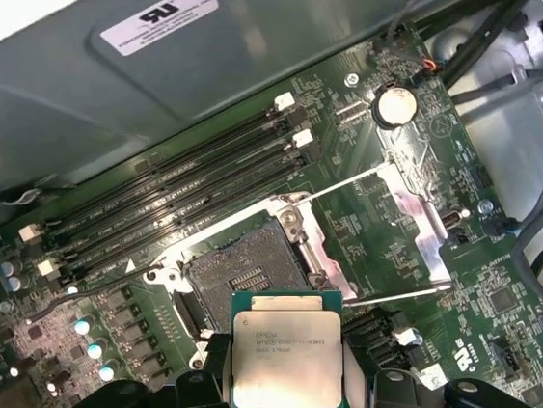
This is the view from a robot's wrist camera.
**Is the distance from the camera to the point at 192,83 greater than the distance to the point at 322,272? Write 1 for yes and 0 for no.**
0

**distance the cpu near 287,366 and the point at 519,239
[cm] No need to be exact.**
Close to 13 cm.

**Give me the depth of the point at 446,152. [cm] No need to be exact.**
Maybe 21 cm.

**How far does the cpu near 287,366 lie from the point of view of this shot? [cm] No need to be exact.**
About 15 cm from the camera.

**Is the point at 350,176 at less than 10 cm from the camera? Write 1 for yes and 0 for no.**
0

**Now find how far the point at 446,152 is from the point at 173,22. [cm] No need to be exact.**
About 16 cm apart.

